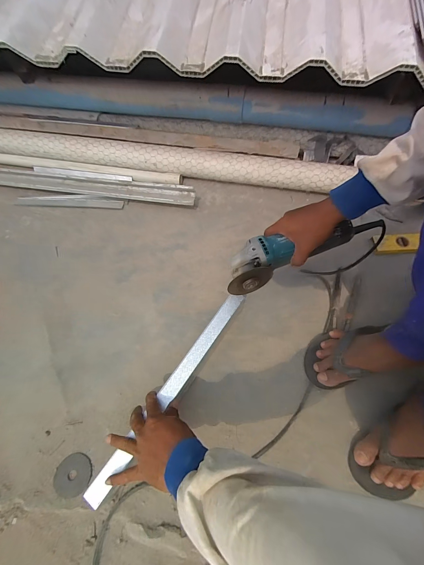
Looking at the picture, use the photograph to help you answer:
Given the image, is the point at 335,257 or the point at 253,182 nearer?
the point at 335,257

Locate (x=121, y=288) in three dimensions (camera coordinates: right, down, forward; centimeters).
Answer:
(-22.6, 1.6, 63.7)

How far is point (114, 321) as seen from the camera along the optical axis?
0.603 meters

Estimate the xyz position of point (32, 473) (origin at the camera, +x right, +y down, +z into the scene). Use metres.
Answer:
(-0.324, 0.345, 0.464)

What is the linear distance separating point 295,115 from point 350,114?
0.141 metres

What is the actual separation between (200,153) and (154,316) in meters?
0.475

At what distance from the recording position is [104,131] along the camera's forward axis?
29.42 inches

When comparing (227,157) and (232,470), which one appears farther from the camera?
(227,157)

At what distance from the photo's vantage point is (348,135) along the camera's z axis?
74.0cm

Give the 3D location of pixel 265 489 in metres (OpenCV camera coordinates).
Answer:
(0.051, 0.197, 0.244)

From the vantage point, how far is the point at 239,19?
0.506 metres

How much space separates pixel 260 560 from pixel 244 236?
606 mm

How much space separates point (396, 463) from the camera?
434mm

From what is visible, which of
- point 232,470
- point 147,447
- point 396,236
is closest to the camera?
point 232,470

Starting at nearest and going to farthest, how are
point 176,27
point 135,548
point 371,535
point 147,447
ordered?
point 371,535 → point 147,447 → point 135,548 → point 176,27

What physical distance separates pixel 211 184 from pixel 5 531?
0.865m

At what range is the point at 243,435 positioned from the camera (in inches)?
19.39

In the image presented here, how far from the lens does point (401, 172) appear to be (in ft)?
1.140

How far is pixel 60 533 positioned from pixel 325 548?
483mm

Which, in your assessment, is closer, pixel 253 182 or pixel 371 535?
pixel 371 535

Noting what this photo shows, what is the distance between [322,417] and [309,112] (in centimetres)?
75.6

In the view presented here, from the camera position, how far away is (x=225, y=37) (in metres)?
0.501

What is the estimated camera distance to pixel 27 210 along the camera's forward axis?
0.749 metres
